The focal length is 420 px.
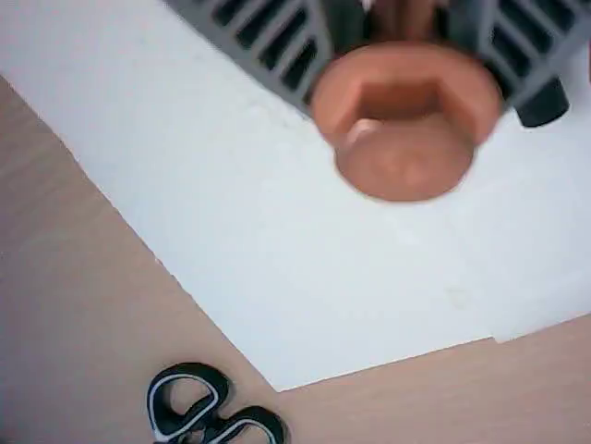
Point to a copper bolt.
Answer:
(405, 121)

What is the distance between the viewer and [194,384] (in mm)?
277

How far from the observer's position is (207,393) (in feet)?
0.91

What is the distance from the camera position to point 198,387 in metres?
0.28
